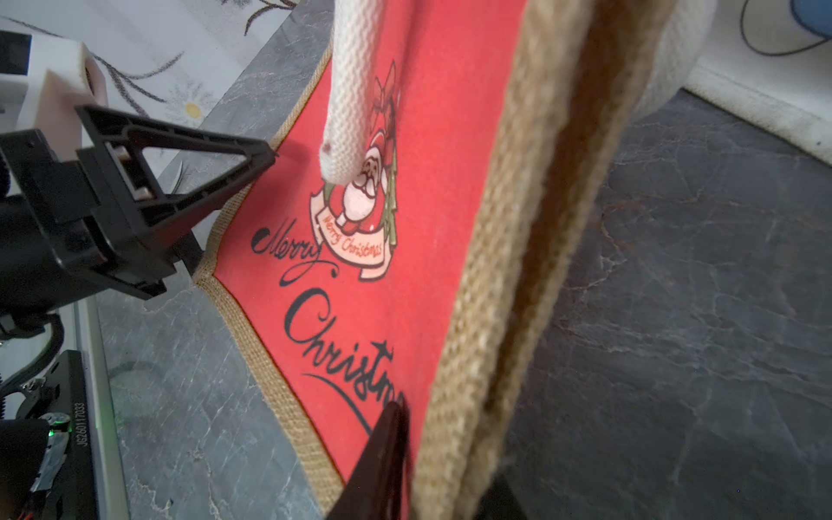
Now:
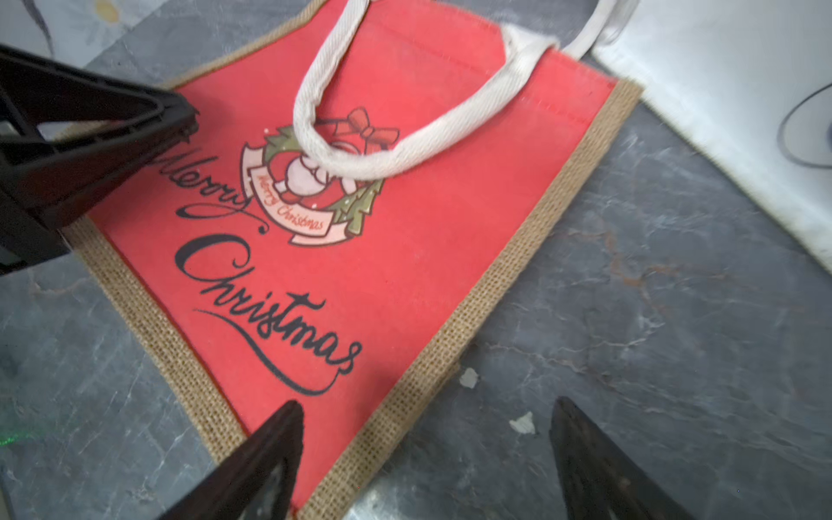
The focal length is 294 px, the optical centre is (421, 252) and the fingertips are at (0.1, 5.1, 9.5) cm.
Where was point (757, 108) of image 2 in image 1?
[710, 15]
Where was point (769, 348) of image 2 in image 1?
[758, 266]
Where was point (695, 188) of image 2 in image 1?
[659, 116]
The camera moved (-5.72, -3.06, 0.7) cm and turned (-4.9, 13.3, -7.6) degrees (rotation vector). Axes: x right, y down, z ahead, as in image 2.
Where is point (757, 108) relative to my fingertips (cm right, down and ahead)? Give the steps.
Match in image 1: (710, 15)
Lens distortion: small
With the camera's turn undone = (710, 15) rotated by (4.9, -13.3, 7.6) degrees = (636, 52)
Parallax in x = 636 − 757 = -121 px
Pixels from centre = 636 − 421 = 215 px
Depth = (focal length × move right − pixels from centre × move ahead) ÷ parallax = (294 × (-5.72) − 215 × 0.7) ÷ (-121) = (-1681.68 − 150.5) ÷ (-121) = -1832.18 ÷ (-121) = 15.1 cm
Right of the camera ≈ 17.3 cm
Down from the camera ≈ -6.9 cm
Offset = (right, down, depth) − fingertips = (17.3, -6.9, 15.1) − (0.1, 5.1, 9.5) = (17.2, -12.0, 5.6) cm
If I closed now, would that point be between the fingertips? no
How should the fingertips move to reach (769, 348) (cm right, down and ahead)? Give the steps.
Match in image 1: (758, 266)
Lens distortion: small
With the camera's turn undone = (758, 266) rotated by (4.9, -13.3, 7.6) degrees = (628, 272)
Parallax in x = 628 − 769 = -141 px
Pixels from centre = 628 − 421 = 207 px
Depth = (focal length × move right − pixels from centre × move ahead) ÷ parallax = (294 × (-5.72) − 207 × 0.7) ÷ (-141) = (-1681.68 − 144.9) ÷ (-141) = -1826.58 ÷ (-141) = 13.0 cm
Right of the camera ≈ 15.4 cm
Down from the camera ≈ 4.0 cm
Offset = (right, down, depth) − fingertips = (15.4, 4.0, 13.0) − (0.1, 5.1, 9.5) = (15.3, -1.1, 3.5) cm
If I closed now, would that point be between the fingertips? no
